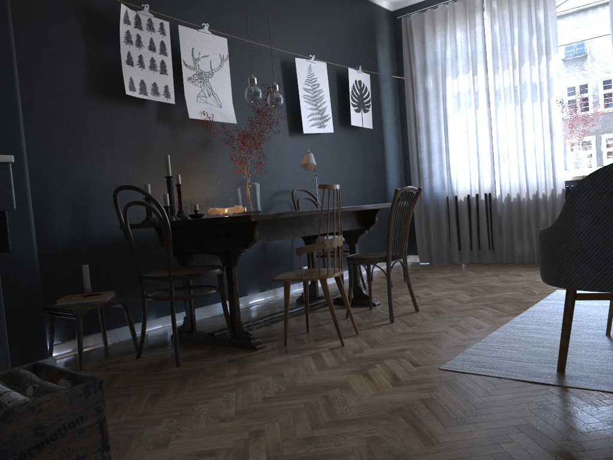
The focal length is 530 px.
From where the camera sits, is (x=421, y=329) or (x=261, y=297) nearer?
(x=421, y=329)

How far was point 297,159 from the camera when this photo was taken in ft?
15.7

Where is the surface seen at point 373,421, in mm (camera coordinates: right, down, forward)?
(224, 616, 1782)

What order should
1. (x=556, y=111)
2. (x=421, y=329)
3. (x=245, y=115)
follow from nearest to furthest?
1. (x=421, y=329)
2. (x=245, y=115)
3. (x=556, y=111)

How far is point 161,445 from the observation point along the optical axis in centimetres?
173

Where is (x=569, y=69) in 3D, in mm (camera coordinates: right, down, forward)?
(2620, -1683, 5298)

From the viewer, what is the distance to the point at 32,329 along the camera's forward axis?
2650mm

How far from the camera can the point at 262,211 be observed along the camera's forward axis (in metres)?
4.41

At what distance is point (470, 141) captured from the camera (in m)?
5.59

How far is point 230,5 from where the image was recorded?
165 inches

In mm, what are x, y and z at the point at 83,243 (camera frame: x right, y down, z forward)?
(-1339, 30, 3187)

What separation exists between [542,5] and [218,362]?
181 inches

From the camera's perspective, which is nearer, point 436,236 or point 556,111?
point 556,111

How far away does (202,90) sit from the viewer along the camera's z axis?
150 inches

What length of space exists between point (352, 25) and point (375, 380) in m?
4.38

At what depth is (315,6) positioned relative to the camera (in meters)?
5.05

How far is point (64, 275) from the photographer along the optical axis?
10.1 feet

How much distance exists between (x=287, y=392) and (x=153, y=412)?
52 centimetres

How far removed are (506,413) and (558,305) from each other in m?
1.81

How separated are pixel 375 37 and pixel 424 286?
3016 millimetres

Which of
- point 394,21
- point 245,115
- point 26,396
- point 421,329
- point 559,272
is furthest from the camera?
point 394,21

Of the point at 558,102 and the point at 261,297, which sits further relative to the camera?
the point at 558,102

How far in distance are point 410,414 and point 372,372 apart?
0.49 meters
